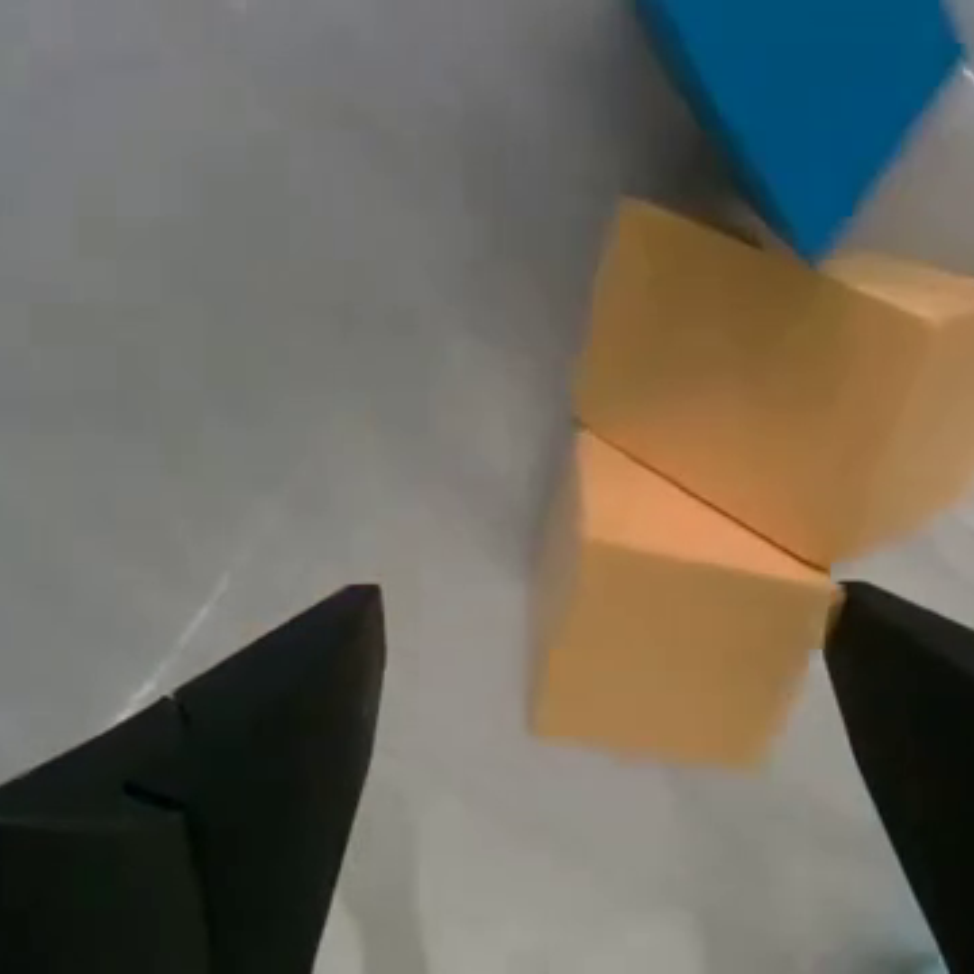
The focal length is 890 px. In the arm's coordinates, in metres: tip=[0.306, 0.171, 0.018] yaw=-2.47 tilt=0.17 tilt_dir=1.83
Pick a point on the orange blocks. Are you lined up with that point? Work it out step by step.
Orange blocks: at (767, 515)
Going straight down, the gripper lands at: (629, 630)
Gap right in the image ≈ 0.016 m
Gap up in the image ≈ 0.013 m
Image right, in the arm's axes = (cos(yaw), sin(yaw)) = (cos(-2.47), sin(-2.47)) = (-0.783, -0.622)
Image up, in the arm's axes = (-sin(yaw), cos(yaw)) = (0.622, -0.783)
Move = gap right × image right + gap up × image up = 0.016 × (-0.783, -0.622) + 0.013 × (0.622, -0.783) = (-0.004, -0.020) m
Target = tip + move = (0.306, 0.171) + (-0.004, -0.020) = (0.302, 0.151) m
Length of the move = √((-0.004)² + (-0.020)²) = 0.02040 m
Lined up (within 0.02 m)? 0.02040 ≥ 0.02, so no
